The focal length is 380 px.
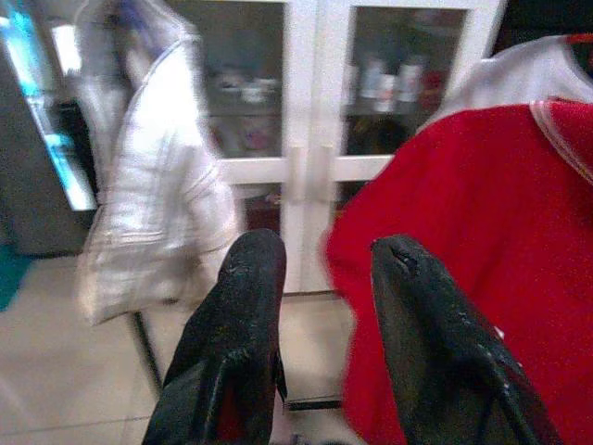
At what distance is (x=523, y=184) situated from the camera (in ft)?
0.949

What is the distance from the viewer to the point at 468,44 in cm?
79.7

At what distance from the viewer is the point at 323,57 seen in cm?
76.8

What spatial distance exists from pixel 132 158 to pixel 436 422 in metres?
0.277

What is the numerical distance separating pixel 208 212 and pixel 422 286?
0.883 feet

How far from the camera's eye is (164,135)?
0.285 metres

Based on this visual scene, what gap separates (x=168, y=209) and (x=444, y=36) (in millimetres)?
764

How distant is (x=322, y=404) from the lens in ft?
2.896

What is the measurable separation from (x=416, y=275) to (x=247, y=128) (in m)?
0.860

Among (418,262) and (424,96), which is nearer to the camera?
(418,262)

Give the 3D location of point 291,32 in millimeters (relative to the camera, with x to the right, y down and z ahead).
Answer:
(-17, -366, 731)

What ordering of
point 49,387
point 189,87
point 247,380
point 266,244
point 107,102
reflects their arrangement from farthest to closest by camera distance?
point 49,387, point 107,102, point 189,87, point 266,244, point 247,380

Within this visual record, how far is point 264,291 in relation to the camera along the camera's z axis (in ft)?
0.233

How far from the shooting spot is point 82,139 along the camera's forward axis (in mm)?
385

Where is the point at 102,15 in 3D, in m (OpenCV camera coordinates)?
(-0.186, -0.194, 0.352)

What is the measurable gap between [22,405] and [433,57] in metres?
1.222

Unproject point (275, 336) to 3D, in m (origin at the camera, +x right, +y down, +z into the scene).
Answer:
(-0.005, 0.022, 0.072)

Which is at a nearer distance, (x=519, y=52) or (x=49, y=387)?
(x=519, y=52)

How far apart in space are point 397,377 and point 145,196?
0.888 ft

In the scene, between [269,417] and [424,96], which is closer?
[269,417]

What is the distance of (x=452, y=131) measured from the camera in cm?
32.7

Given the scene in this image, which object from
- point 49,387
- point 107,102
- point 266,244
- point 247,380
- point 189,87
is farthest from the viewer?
point 49,387

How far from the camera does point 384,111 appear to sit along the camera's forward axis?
897mm
